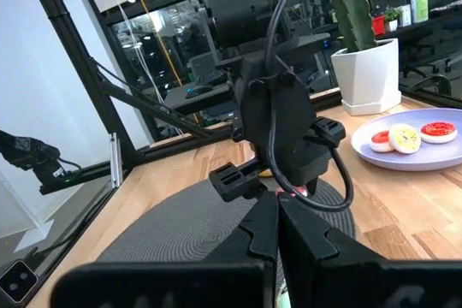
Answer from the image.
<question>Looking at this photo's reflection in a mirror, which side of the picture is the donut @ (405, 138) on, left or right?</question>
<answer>left</answer>
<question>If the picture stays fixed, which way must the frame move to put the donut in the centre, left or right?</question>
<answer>right</answer>
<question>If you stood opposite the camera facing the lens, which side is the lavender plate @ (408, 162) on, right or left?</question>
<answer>left</answer>
